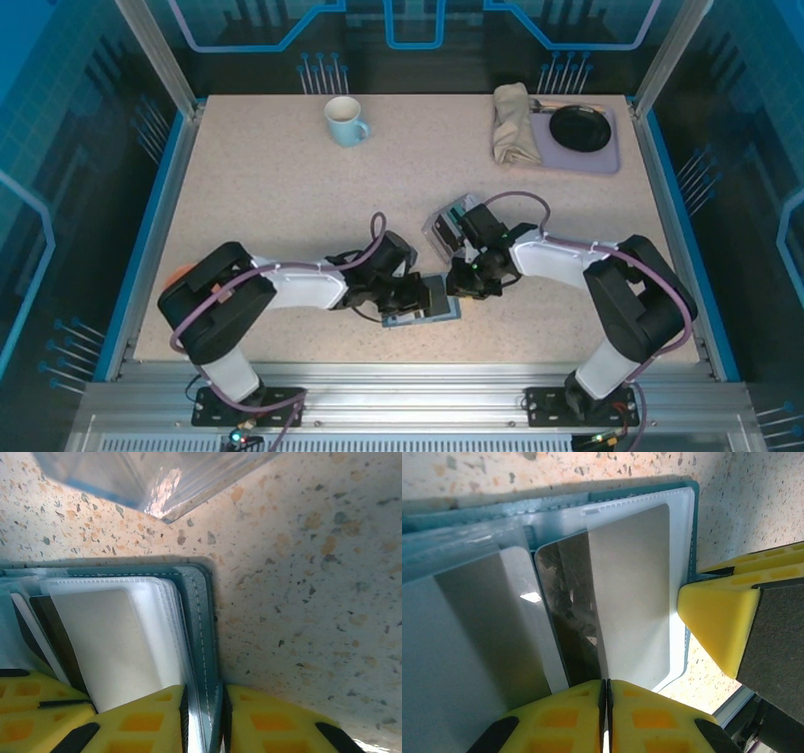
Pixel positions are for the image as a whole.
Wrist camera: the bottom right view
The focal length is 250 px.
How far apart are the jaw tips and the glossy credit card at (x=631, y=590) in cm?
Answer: 4.0
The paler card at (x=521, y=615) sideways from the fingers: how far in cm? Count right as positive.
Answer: -2.3
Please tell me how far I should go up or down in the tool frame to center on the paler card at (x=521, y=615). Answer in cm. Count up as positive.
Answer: 4.0
